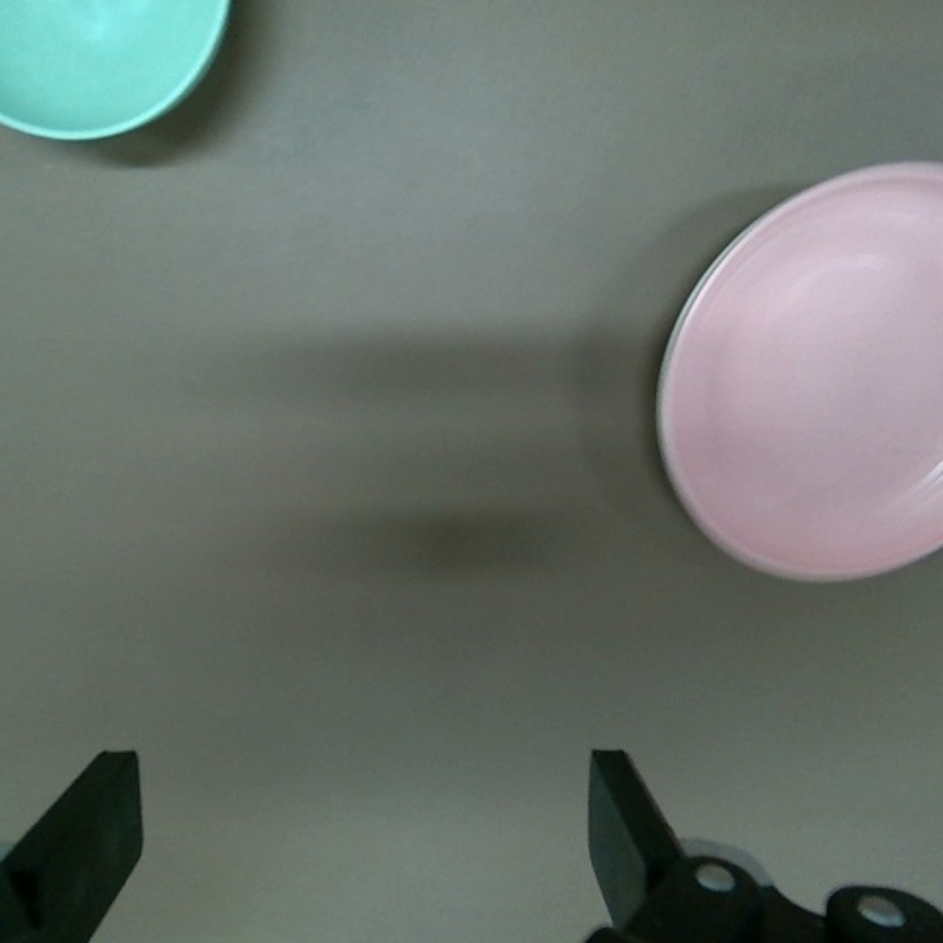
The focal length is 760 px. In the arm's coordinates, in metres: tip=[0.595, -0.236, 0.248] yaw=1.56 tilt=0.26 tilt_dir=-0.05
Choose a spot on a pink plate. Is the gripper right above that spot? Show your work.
Pink plate: at (847, 397)
Spot straight below the gripper: (397, 437)
Error right in the image ≈ 0.226 m
Error up in the image ≈ 0.019 m
Image right, in the arm's axes = (cos(yaw), sin(yaw)) = (cos(1.56), sin(1.56)) = (0.011, 1.000)
Image up, in the arm's axes = (-sin(yaw), cos(yaw)) = (-1.000, 0.011)
Move = error right · image right + error up · image up = 0.226 · (0.011, 1.000) + 0.019 · (-1.000, 0.011) = (-0.017, 0.226) m
Goal = tip + move = (0.595, -0.236) + (-0.017, 0.226) = (0.578, -0.010) m
Distance to move = √((-0.017)² + 0.226²) = 0.227 m
Lined up (within 0.02 m)? 0.227 ≥ 0.02, so no
